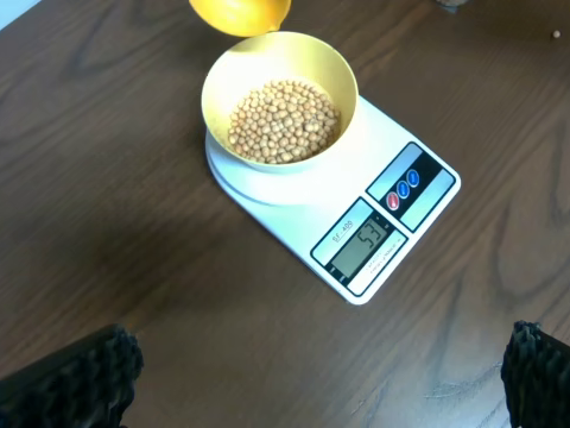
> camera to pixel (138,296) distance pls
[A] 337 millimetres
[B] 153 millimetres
A
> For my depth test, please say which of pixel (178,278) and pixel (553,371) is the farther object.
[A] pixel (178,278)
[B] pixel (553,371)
A
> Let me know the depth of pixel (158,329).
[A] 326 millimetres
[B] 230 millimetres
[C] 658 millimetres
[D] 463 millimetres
A
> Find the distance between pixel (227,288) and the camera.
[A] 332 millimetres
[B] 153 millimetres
A
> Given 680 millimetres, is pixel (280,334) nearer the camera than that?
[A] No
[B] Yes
B
